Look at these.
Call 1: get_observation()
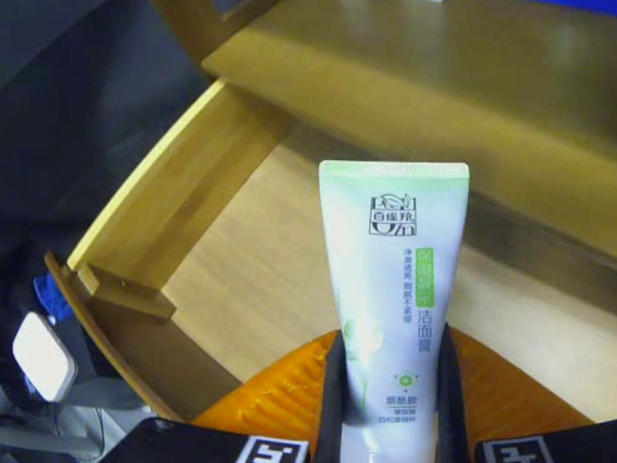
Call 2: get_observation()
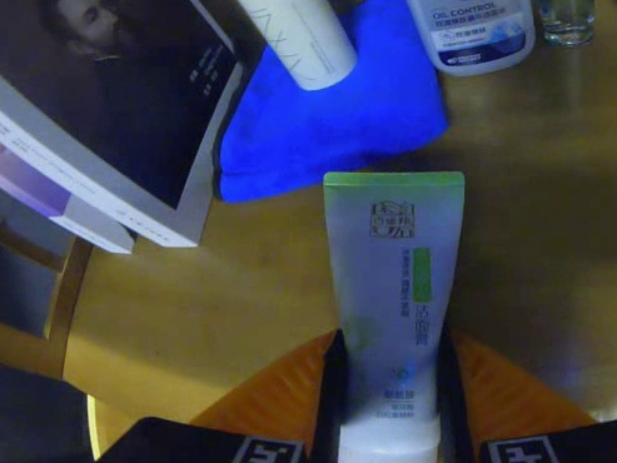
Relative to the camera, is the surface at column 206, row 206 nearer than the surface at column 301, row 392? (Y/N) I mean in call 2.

N.

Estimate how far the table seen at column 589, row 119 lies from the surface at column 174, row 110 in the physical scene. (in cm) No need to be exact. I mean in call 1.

~88 cm

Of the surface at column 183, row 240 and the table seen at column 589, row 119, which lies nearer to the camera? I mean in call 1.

The table seen at column 589, row 119 is nearer the lens.

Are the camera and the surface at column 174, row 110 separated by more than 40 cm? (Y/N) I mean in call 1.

Y.

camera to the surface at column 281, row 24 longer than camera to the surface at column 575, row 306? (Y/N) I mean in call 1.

Y.

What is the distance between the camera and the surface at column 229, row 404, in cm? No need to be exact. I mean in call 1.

Roughly 10 cm from the viewpoint.

